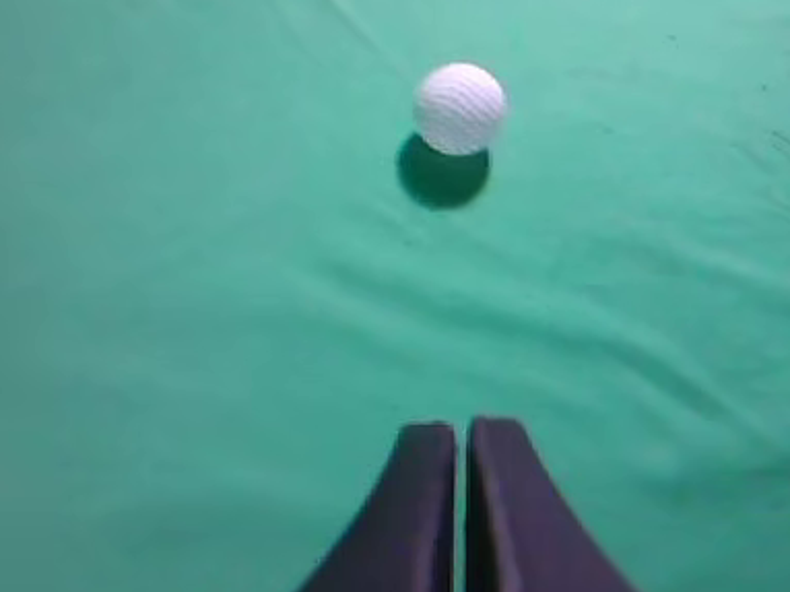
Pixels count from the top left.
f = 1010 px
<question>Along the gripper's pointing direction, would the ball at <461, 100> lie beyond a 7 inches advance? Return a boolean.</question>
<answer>true</answer>
